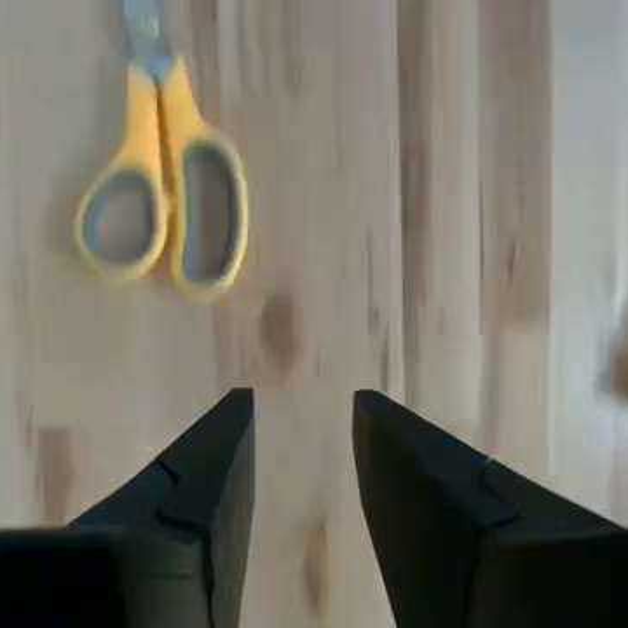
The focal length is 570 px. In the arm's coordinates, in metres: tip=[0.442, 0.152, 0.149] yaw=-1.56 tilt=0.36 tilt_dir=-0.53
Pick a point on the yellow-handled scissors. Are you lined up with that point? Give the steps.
Yellow-handled scissors: at (161, 192)
Spot straight below the gripper: (218, 339)
Offset right in the picture ~ -0.025 m
Offset up in the picture ~ 0.065 m
Picture right, in the arm's axes = (cos(yaw), sin(yaw)) = (cos(-1.56), sin(-1.56)) = (0.011, -1.000)
Picture up, in the arm's axes = (-sin(yaw), cos(yaw)) = (1.000, 0.011)
Move = offset right * picture right + offset up * picture up = -0.025 * (0.011, -1.000) + 0.065 * (1.000, 0.011) = (0.065, 0.026) m
Goal = tip + move = (0.442, 0.152) + (0.065, 0.026) = (0.507, 0.178) m
Distance to move = sqrt(0.065**2 + 0.026**2) = 0.070 m
Lined up (within 0.02 m)? 0.070 >= 0.02, so no
